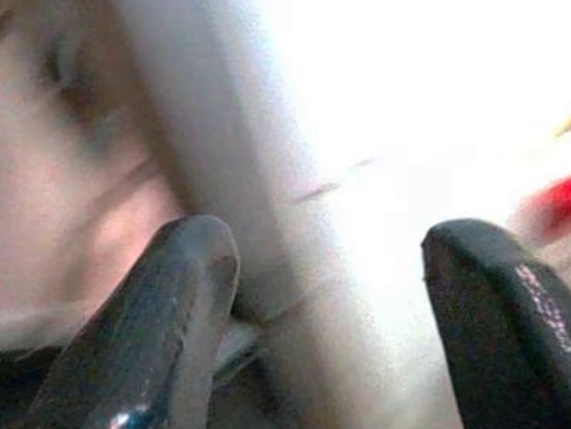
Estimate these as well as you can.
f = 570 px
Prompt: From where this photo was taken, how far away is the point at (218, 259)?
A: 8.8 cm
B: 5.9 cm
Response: A

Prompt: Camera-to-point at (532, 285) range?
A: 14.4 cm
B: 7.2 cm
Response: B

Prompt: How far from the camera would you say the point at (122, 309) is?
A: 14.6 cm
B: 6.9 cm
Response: B

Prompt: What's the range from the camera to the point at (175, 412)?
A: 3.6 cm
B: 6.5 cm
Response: B

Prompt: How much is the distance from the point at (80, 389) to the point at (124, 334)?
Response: 0.8 cm

